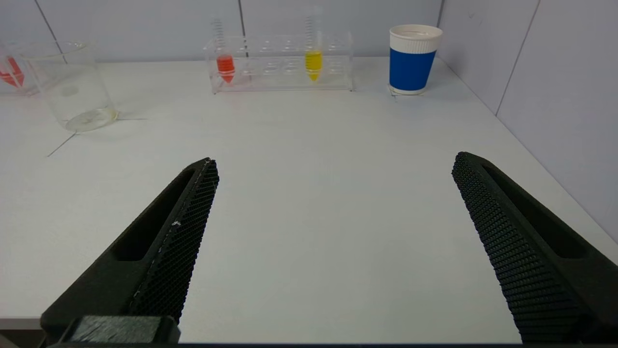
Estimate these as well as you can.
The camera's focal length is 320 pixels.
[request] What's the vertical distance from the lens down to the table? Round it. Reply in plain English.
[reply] The camera is at 0.22 meters.
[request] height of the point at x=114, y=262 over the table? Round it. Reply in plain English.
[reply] Its height is 0.15 meters.
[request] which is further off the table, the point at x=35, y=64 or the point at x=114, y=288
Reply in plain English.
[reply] The point at x=114, y=288 is higher.
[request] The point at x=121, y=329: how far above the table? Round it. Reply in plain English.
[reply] Its height is 0.16 meters.
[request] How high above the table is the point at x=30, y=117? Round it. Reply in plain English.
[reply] Its height is 0.00 meters.
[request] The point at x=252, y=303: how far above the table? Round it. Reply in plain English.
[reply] It's 0.00 meters up.
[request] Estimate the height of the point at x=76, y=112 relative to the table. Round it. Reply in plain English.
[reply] Its height is 0.03 meters.
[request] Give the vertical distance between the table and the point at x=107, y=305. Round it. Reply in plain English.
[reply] It's 0.16 meters up.
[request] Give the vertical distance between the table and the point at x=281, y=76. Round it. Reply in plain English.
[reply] Its height is 0.02 meters.
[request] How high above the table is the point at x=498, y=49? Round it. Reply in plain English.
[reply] It's 0.08 meters up.
